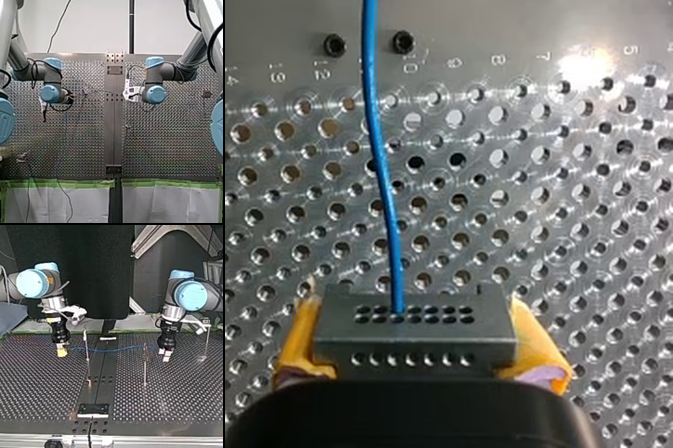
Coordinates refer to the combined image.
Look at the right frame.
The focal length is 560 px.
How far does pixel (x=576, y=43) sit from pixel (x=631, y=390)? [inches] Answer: 7.4 inches
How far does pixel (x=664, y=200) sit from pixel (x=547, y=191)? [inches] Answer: 2.3 inches
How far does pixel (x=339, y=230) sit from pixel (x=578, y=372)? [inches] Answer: 6.1 inches
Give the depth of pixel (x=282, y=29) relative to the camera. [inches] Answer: 9.6 inches
